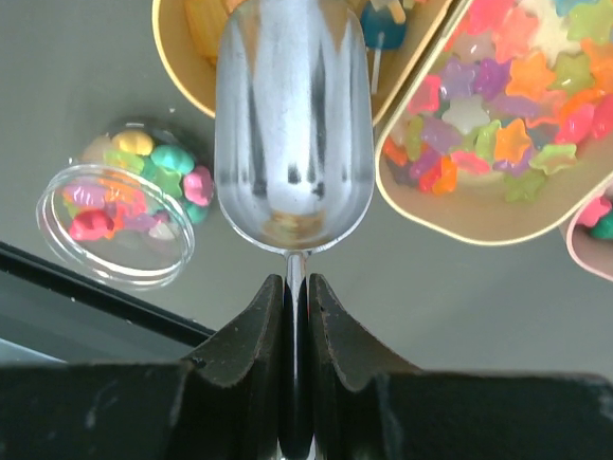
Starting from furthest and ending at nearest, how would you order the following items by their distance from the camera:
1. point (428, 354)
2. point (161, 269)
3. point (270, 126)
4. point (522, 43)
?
point (428, 354), point (161, 269), point (522, 43), point (270, 126)

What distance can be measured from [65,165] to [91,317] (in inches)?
6.98

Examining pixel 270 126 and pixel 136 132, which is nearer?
pixel 270 126

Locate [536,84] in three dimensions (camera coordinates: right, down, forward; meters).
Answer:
(0.107, -0.068, 0.189)

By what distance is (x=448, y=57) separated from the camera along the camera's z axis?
18.3 cm

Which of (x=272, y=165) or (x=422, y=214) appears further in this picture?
(x=422, y=214)

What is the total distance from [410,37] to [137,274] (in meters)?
0.205

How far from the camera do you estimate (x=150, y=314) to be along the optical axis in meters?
0.388

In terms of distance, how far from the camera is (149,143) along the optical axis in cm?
23.4

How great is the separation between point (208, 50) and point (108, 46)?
6.4 centimetres

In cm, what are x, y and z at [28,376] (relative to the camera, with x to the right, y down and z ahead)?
(-2.2, 1.2, 3.3)

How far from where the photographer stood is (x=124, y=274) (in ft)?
0.853

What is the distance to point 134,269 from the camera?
0.861 feet

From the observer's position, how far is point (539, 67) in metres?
0.186

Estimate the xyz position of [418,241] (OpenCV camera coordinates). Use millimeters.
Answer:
(76, 8, 280)

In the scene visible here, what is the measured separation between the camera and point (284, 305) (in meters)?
0.127

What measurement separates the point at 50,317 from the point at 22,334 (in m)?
0.056

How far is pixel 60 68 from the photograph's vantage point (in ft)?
0.750

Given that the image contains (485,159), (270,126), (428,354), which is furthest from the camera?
(428,354)

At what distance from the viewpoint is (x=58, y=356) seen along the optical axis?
44.7 cm

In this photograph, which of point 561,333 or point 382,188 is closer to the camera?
point 382,188

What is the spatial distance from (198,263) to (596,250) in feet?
0.875

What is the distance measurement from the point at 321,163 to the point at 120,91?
164 mm
